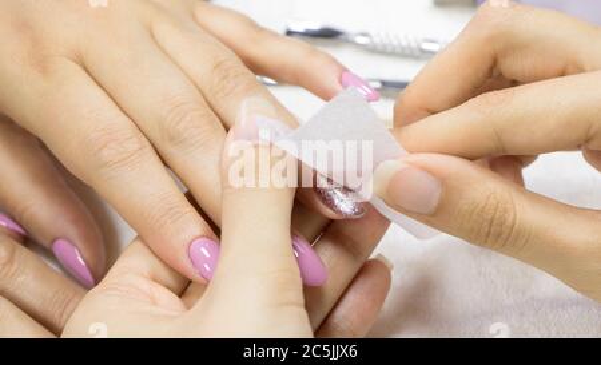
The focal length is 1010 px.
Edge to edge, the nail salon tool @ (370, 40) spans 7 millimeters.
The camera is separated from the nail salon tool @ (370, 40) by 395 millimeters.
